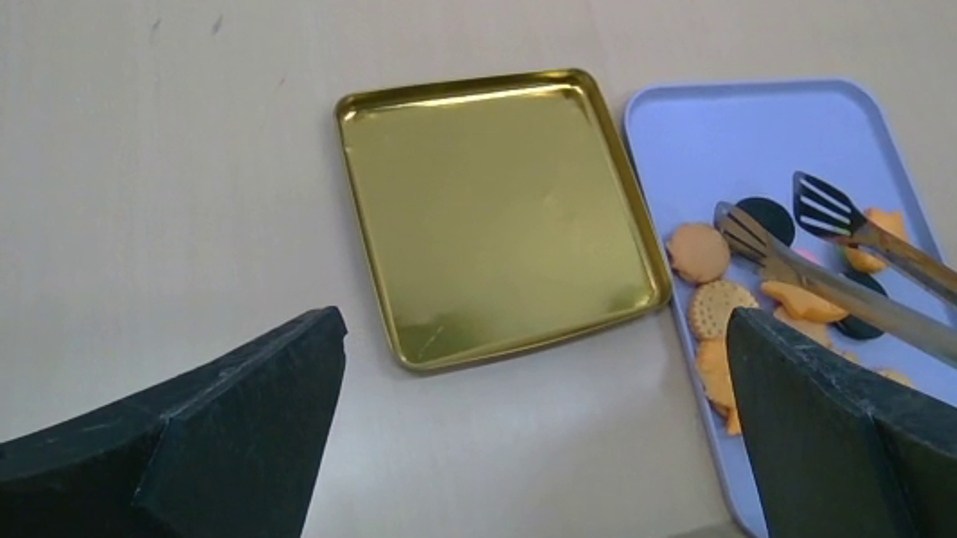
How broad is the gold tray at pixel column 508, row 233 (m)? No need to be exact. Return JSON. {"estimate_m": 0.18}
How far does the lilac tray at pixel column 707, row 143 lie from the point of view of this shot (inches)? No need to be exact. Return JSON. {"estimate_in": 20}
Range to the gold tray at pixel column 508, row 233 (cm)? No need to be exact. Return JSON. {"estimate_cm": 43}
